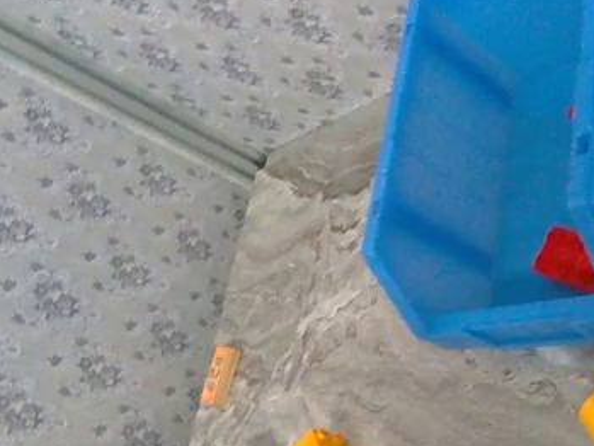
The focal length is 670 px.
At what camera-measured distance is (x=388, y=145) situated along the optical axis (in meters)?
0.425

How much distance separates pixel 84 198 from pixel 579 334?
0.572m

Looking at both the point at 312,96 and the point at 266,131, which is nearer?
the point at 312,96

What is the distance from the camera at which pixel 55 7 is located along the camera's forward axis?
27.74 inches

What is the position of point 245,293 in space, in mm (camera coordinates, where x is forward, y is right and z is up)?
(735, -55, -78)

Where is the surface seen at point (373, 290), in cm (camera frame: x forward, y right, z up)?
(56.0, 6.5, -5.7)

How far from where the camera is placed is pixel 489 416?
1.350 feet

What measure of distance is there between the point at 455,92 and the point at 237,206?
0.452m

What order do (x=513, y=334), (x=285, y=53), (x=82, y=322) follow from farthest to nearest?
(x=82, y=322) → (x=285, y=53) → (x=513, y=334)

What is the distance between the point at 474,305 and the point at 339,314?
0.171 meters

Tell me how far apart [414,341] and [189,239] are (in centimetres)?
40.1

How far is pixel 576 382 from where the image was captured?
371 mm

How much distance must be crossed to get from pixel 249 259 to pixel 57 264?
0.199m

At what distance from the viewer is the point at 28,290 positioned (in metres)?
0.705

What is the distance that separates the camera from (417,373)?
47.8 cm

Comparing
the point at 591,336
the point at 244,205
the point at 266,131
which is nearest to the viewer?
the point at 591,336

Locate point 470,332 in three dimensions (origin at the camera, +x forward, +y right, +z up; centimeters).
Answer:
(38.7, 10.4, -6.6)

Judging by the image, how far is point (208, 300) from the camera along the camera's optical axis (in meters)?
0.823

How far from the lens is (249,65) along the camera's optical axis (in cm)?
71.0

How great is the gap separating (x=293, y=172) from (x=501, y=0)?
35.1 centimetres

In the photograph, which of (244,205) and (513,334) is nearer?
(513,334)

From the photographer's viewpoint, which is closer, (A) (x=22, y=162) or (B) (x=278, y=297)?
(B) (x=278, y=297)

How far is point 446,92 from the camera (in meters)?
0.464
